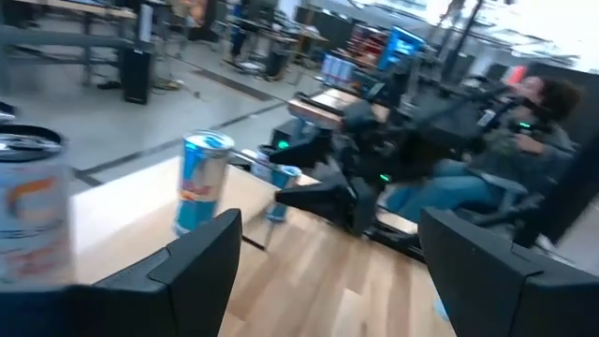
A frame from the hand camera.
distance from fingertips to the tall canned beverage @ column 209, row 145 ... 26 centimeters.
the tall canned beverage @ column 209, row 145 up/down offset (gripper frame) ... Down: 3 centimeters.
